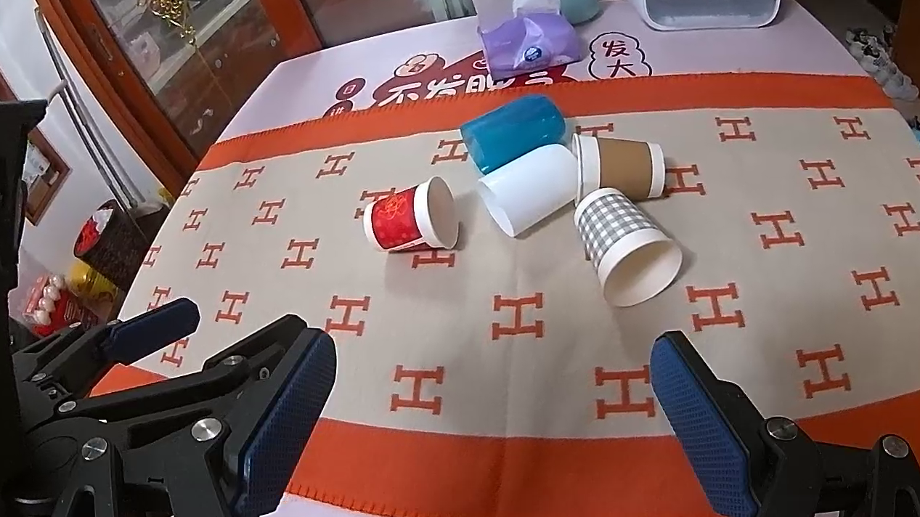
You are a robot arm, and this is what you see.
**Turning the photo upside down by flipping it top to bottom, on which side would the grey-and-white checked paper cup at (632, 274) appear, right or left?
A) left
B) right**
B

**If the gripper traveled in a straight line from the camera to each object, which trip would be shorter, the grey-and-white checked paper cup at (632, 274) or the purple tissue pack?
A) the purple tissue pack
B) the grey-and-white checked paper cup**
B

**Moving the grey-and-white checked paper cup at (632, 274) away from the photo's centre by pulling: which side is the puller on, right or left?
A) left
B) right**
B

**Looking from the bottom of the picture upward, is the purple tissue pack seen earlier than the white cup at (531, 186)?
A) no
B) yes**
A

